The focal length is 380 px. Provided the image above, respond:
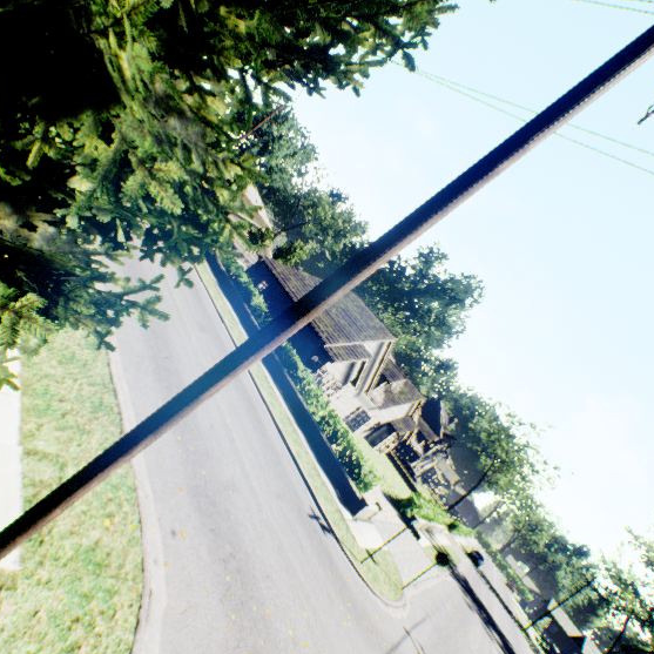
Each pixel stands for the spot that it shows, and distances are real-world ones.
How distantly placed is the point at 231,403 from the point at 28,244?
10448 mm

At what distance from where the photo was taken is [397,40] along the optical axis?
334cm

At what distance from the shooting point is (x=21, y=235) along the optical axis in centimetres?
322

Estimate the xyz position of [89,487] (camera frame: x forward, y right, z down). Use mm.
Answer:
(3243, -2095, 1418)

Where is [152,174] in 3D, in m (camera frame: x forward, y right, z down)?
(2.42, -1.17, -1.02)

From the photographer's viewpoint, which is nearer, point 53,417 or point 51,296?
point 51,296

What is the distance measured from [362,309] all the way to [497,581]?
7134 cm

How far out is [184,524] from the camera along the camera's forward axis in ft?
22.4

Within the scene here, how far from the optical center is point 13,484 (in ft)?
14.5

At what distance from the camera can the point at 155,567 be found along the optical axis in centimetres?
562

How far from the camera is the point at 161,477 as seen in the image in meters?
7.14

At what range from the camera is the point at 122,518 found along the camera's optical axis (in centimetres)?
555

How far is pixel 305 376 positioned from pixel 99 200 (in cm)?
1809

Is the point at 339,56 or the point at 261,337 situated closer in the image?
the point at 261,337

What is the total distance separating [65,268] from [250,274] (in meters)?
27.6

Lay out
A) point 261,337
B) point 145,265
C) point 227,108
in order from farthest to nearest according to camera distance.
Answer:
point 145,265, point 227,108, point 261,337

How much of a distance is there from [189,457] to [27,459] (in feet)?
12.9

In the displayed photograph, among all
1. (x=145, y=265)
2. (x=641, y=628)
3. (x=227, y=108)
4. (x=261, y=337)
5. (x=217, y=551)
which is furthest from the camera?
(x=641, y=628)

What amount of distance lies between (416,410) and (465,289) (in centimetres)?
4561

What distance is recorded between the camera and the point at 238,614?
6.55m

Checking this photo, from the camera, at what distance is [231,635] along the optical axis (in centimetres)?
610

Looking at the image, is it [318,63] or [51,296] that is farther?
[318,63]

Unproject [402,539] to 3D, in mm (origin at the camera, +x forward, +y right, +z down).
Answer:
(22676, 4363, 12505)
